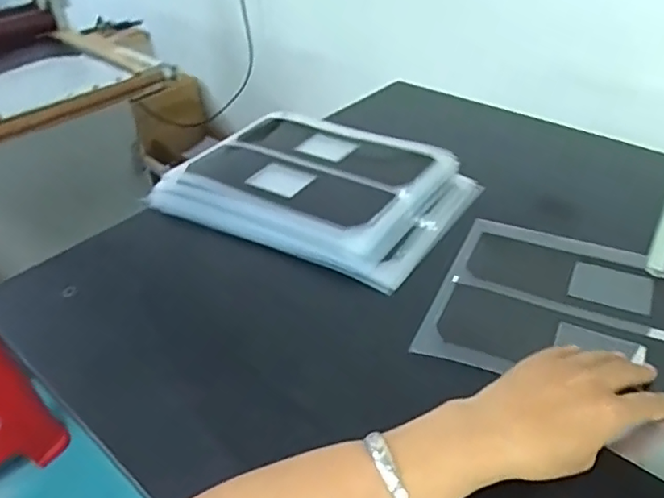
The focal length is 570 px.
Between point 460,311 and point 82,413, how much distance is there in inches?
14.93

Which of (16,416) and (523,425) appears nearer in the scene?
(523,425)

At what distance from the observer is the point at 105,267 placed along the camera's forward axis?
570 mm

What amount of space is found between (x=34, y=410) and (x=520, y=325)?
3.348 ft

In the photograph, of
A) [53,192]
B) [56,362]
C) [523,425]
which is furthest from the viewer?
[53,192]

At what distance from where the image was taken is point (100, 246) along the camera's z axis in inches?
22.78

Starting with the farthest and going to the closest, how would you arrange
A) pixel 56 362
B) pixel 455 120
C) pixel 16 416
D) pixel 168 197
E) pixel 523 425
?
pixel 16 416 → pixel 455 120 → pixel 168 197 → pixel 56 362 → pixel 523 425

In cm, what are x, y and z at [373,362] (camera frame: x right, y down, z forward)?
(4.1, 11.2, 56.6)

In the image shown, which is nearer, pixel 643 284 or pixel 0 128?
pixel 643 284

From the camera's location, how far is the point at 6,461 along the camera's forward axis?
1.18 m

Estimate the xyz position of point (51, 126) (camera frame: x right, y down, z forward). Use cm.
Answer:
(-56.1, -24.5, 116.2)

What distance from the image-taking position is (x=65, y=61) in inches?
49.87

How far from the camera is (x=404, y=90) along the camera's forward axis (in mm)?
919

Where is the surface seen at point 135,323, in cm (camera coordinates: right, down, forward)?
(-19.0, 7.2, 56.0)

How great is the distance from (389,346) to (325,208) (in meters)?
0.17

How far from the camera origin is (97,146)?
52.96 inches

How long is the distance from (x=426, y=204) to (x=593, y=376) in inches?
11.15

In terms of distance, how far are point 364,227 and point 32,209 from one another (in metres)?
1.03

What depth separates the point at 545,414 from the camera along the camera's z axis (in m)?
0.35

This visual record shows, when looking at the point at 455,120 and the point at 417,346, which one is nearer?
the point at 417,346

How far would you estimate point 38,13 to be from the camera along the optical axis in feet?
4.85

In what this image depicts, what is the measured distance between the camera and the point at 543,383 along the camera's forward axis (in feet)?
1.24

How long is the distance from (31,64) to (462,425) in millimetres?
1225
